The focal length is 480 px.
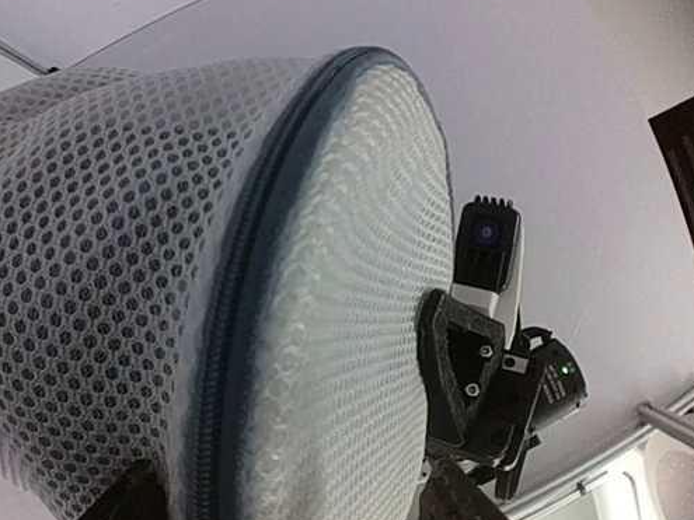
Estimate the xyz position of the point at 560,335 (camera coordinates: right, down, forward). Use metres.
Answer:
(0.366, 0.131, 0.762)

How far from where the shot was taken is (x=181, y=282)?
0.087 meters

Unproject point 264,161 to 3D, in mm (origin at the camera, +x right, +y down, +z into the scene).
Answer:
(-15, -18, 86)

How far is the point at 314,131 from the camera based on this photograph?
91 mm

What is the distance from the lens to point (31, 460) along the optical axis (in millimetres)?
83

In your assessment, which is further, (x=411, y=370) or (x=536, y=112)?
(x=536, y=112)

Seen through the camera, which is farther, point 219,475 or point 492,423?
point 492,423

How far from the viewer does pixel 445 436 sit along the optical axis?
20.7 cm

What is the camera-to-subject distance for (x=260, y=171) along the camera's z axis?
0.086 metres

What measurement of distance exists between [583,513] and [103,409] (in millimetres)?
5269

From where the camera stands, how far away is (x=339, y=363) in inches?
4.15

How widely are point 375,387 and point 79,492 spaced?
8.2 centimetres

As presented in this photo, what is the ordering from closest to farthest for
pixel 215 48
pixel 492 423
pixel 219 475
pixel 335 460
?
pixel 219 475 < pixel 335 460 < pixel 492 423 < pixel 215 48

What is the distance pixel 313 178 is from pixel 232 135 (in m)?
0.022

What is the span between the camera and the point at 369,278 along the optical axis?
0.121 m

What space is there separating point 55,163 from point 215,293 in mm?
49

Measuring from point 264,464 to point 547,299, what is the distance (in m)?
0.769

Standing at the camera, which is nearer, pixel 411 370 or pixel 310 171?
pixel 310 171

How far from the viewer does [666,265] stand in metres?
0.765

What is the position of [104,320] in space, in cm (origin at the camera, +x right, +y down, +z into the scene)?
(-4.7, 1.2, 8.5)

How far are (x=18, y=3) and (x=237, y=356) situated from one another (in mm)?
722

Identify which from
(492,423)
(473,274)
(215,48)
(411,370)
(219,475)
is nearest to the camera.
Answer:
(219,475)

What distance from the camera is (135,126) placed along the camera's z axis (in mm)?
96
